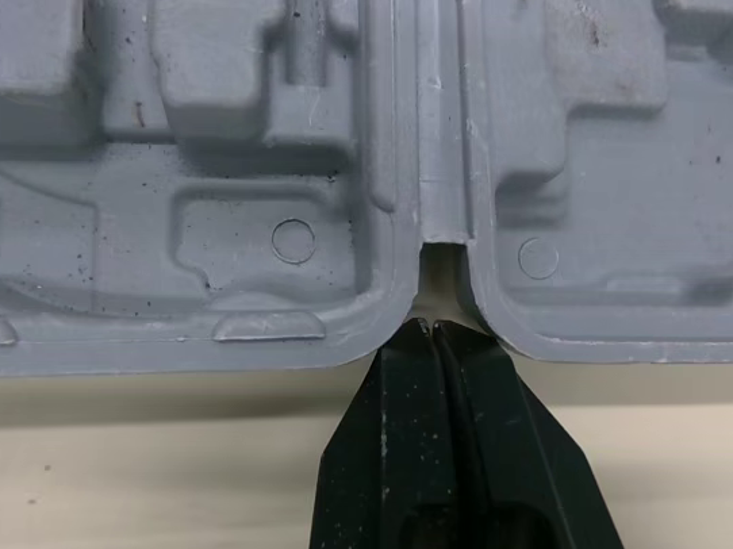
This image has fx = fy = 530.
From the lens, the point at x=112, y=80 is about 98 millimetres away.
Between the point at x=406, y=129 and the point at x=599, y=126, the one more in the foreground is the point at x=406, y=129.
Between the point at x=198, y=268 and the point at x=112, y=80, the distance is 37 millimetres.
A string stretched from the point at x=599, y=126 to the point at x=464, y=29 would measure 41 millimetres.
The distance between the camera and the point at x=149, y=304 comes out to 97 millimetres.
